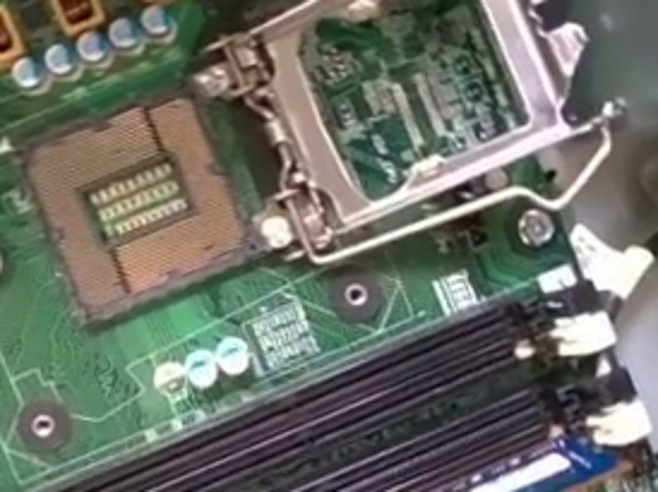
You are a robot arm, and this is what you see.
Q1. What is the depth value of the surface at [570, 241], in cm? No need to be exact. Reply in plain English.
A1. The estimated depth of the surface at [570, 241] from the camera is 23 centimetres.

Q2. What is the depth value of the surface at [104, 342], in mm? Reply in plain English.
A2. The distance from the camera to the surface at [104, 342] is 207 millimetres.

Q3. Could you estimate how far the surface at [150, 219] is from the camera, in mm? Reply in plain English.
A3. From where the picture was taken, the surface at [150, 219] is about 207 millimetres away.

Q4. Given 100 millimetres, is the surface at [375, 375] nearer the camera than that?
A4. No.

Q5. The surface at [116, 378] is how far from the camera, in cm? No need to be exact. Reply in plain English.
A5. The depth of the surface at [116, 378] is 21 centimetres.

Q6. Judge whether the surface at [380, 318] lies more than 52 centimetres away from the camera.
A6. No.

